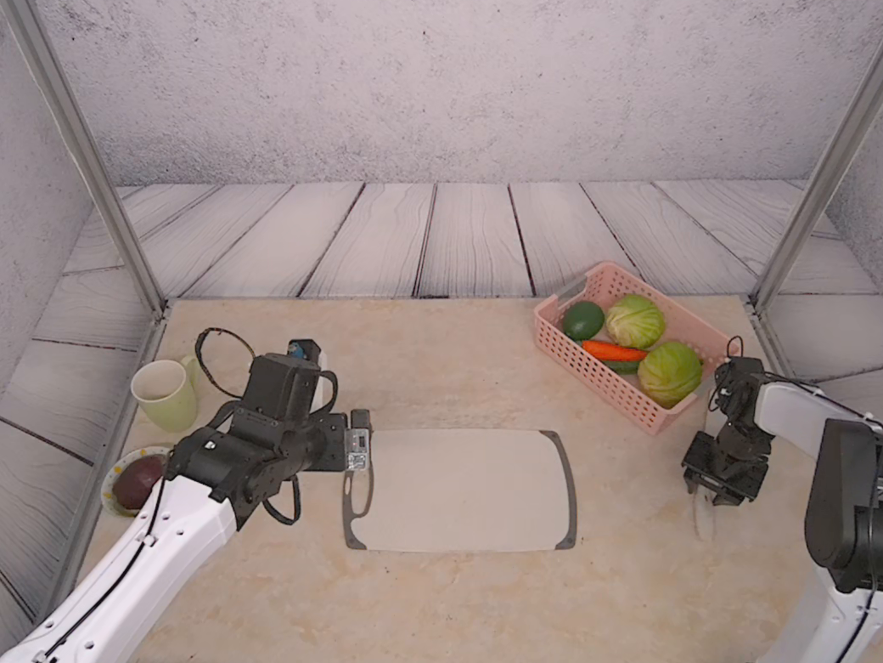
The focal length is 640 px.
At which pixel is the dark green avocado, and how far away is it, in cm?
(582, 320), 115.0 cm
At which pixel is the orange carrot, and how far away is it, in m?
(607, 352), 1.123 m
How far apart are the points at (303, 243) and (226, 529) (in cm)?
74.3
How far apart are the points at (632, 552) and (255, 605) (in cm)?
53.0
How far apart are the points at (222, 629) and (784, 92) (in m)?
1.111
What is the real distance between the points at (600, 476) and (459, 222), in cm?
49.2
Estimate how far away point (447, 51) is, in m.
0.920
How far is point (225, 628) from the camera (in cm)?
84.7
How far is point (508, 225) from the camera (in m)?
1.141
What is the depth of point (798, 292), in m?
1.173
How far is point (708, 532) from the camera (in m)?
0.919
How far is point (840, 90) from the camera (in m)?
0.962
